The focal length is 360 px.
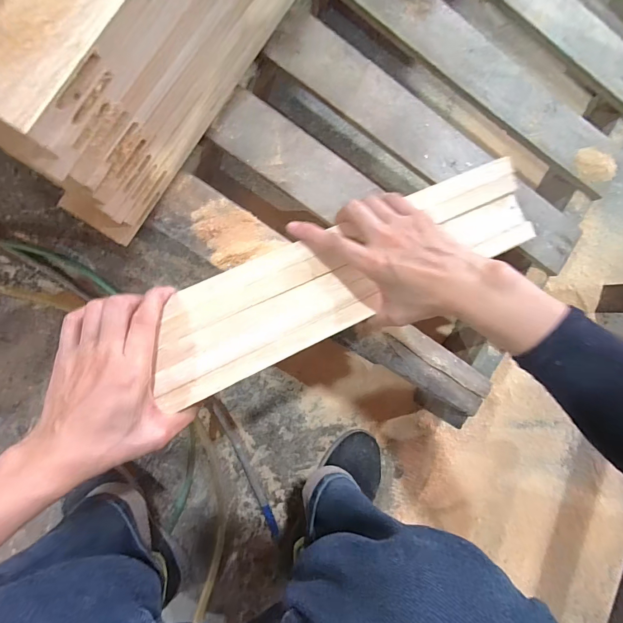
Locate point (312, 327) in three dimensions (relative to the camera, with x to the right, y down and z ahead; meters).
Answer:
(0.001, 0.015, 0.342)

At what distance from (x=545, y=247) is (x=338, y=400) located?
371mm

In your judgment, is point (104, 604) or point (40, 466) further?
point (40, 466)

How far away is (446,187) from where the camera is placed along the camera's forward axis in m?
0.370

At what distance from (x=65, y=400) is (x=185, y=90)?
0.306 meters

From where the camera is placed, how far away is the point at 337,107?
0.459 meters

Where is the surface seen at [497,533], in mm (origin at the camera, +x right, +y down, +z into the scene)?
(321, 385, 620)

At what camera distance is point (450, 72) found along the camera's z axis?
484 mm

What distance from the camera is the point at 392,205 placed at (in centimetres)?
33.0

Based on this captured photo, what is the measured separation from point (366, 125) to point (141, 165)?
0.275 meters

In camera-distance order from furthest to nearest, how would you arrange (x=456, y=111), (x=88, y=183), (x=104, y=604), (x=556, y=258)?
1. (x=456, y=111)
2. (x=556, y=258)
3. (x=88, y=183)
4. (x=104, y=604)

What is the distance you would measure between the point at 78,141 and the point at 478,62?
1.678 feet

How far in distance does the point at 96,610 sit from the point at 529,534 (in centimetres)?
70.1

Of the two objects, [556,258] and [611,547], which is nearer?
[556,258]

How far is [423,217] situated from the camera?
0.320 metres

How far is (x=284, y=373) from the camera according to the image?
0.562 meters

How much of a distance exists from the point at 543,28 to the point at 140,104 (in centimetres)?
55.4

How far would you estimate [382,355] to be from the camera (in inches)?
18.29

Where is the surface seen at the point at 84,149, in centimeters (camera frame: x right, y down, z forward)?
(-18.1, -12.9, 28.5)

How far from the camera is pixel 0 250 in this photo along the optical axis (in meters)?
0.504

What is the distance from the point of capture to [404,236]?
311 mm

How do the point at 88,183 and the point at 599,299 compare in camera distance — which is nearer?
the point at 88,183

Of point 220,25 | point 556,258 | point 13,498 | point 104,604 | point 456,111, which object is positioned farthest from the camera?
point 456,111
